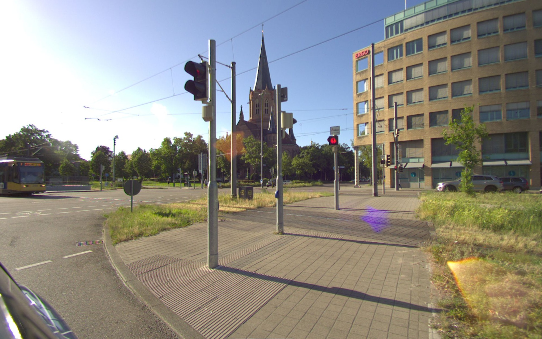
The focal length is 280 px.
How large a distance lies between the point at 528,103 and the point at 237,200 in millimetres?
38589

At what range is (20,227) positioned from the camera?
8074mm

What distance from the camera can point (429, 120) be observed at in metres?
39.0

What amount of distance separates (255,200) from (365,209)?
16.6 feet

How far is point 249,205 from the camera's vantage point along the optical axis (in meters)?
13.0

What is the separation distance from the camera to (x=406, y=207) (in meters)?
12.0

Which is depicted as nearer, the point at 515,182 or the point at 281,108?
the point at 281,108

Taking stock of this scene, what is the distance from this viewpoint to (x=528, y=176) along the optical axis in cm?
3343

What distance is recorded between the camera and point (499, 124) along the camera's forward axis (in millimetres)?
34296

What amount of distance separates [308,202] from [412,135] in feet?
105

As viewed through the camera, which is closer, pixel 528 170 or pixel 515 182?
pixel 515 182

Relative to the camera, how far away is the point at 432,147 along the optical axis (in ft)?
128

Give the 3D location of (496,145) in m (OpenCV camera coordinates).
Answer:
(28.50, -2.82, 34.92)

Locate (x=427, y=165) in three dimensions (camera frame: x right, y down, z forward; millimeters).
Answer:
(22163, -460, 38865)

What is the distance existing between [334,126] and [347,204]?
13.8 feet

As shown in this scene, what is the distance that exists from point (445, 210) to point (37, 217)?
45.9 feet

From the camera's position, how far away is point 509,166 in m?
34.3

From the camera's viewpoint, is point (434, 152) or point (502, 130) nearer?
point (502, 130)

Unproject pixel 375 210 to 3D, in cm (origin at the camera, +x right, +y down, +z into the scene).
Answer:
(431, 160, 1120)

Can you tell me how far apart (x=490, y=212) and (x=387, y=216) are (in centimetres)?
272

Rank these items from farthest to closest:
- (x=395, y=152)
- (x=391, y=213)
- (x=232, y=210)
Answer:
(x=395, y=152)
(x=232, y=210)
(x=391, y=213)

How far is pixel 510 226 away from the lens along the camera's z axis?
701cm

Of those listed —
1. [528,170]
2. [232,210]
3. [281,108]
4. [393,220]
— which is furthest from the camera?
[528,170]
